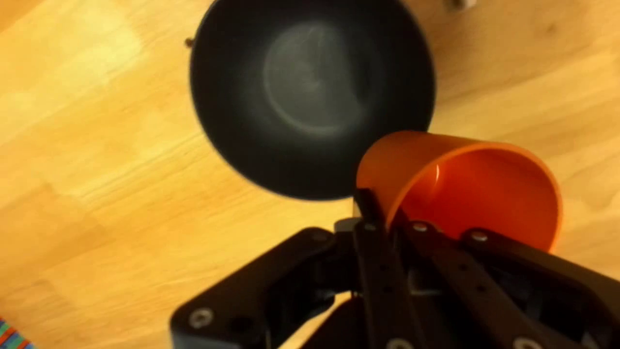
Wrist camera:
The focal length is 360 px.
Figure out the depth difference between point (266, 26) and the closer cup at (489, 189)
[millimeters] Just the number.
91
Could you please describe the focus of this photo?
The photo is somewhat soft and blurry overall.
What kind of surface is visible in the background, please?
A light wooden surface
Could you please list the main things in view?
Black bowl, orange cup, black gripper
